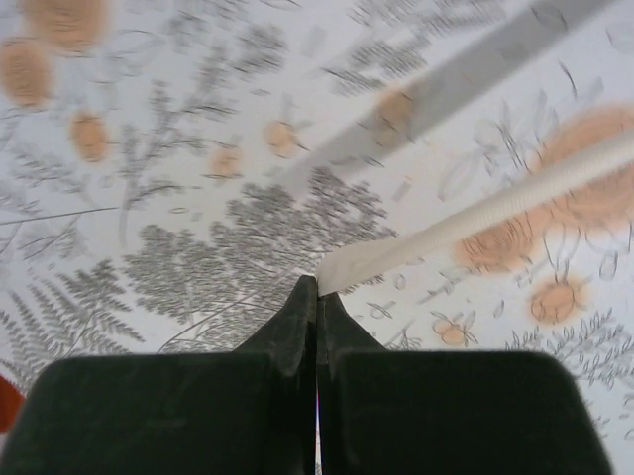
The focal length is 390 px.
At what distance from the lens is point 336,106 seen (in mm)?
151

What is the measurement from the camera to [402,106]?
0.15 metres

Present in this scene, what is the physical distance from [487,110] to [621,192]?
5.8 centimetres

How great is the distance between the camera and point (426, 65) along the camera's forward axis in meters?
0.14

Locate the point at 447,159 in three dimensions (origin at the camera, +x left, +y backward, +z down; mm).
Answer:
(-52, -150, -31)

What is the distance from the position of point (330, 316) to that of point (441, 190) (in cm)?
8.1

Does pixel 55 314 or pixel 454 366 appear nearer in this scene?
pixel 454 366

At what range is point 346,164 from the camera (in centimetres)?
16.0

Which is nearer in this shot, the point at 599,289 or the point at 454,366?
the point at 454,366

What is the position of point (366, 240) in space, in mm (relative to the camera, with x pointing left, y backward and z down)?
(-23, -171, 1)

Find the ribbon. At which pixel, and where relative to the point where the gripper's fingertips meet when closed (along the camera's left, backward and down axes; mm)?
[475,213], offset (-64, -5, -29)

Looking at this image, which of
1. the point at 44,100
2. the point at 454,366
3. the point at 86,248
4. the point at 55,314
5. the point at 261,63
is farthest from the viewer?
the point at 55,314

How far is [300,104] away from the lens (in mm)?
154

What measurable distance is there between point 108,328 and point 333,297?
6.80 inches

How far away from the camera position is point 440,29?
134mm

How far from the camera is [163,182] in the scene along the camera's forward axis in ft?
0.60

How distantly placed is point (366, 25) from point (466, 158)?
0.06 metres

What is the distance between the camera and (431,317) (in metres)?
0.18
